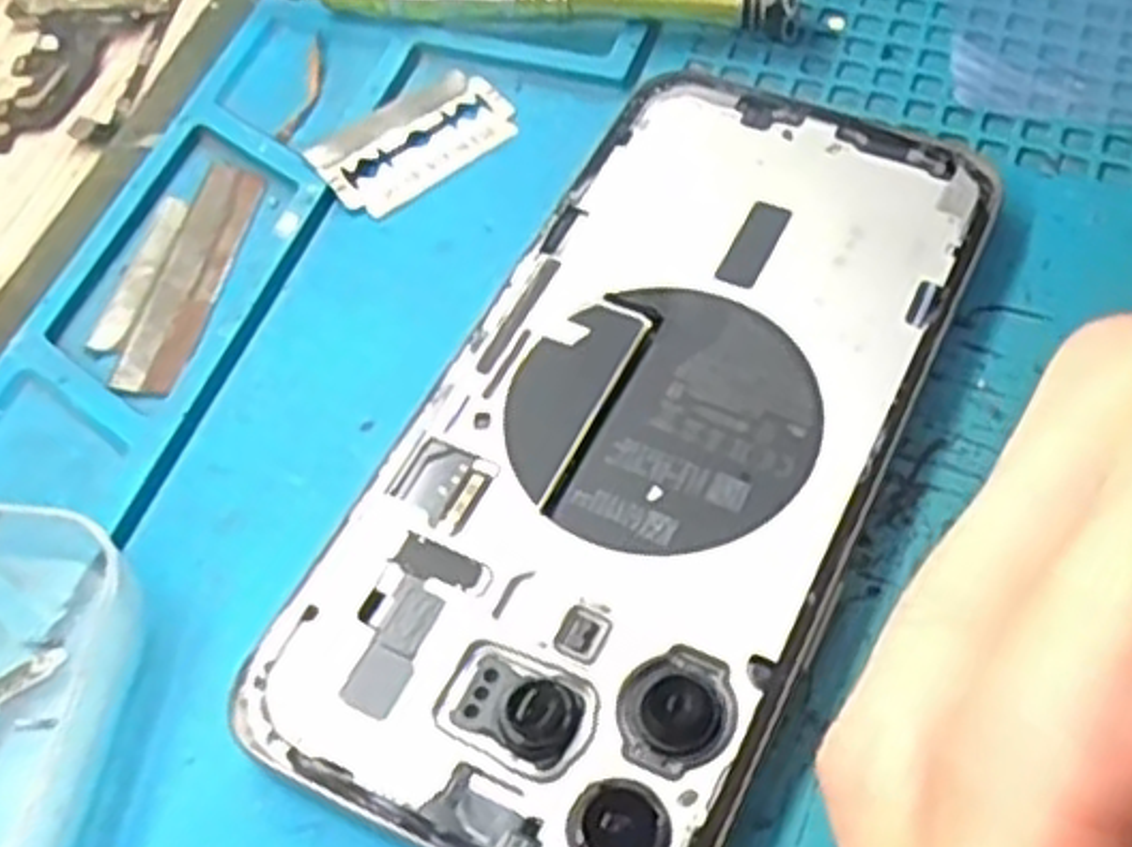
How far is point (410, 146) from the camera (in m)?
0.25
